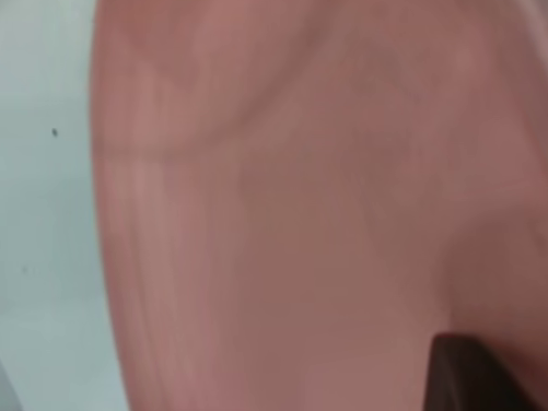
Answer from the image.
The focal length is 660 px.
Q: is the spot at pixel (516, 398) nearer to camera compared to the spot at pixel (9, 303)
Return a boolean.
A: true
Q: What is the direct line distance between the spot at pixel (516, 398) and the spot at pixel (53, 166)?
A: 28.6 cm
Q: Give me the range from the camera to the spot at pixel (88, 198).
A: 33.2 cm
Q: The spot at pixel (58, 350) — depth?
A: 32.4 cm
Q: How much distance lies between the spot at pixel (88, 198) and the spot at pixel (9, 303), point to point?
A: 6.9 cm
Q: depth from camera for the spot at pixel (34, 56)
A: 35.5 cm
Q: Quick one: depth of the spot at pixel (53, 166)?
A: 34.1 cm
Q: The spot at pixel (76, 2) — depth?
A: 35.2 cm
